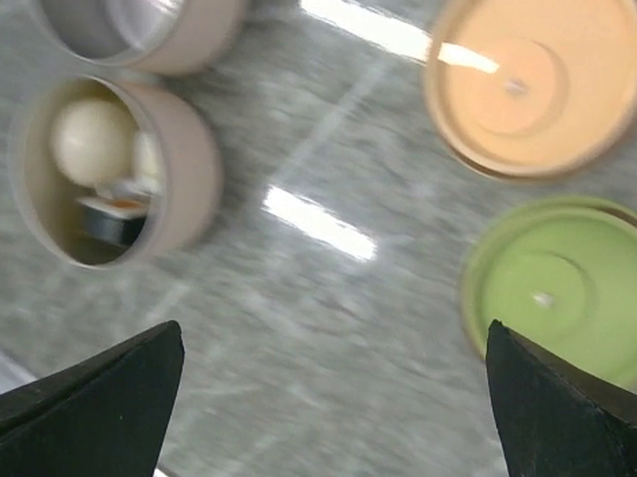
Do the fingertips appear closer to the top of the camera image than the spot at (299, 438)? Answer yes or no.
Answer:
Yes.
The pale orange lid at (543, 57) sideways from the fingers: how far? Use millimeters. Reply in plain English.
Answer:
Compared with the fingertips, the pale orange lid at (543, 57) sits off to the side by 100 mm to the right.
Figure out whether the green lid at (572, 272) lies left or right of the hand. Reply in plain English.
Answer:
In this image, the green lid at (572, 272) sits on the gripper's right.
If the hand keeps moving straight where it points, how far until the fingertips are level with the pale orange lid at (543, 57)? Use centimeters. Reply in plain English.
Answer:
For the fingertips to be even with the pale orange lid at (543, 57), the arm must advance 16.9 cm.
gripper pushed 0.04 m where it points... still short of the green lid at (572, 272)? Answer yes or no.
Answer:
Yes
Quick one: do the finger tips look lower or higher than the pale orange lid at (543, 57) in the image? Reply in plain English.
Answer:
The finger tips are lower in the image.
